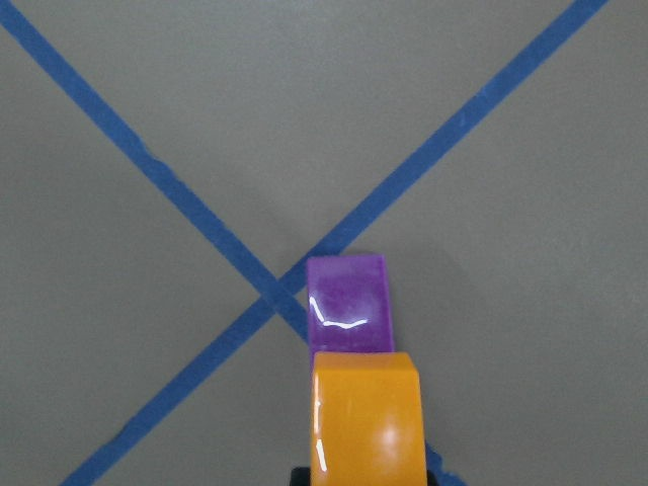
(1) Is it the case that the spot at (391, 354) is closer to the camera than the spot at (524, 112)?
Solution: yes
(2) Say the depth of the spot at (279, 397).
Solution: about 8.0 inches
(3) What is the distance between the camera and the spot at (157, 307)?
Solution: about 8.1 inches
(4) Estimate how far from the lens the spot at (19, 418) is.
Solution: about 8.3 inches
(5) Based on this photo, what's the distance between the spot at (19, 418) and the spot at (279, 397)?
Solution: about 4.7 inches
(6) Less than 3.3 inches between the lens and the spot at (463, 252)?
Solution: no
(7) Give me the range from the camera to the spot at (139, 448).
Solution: about 8.2 inches
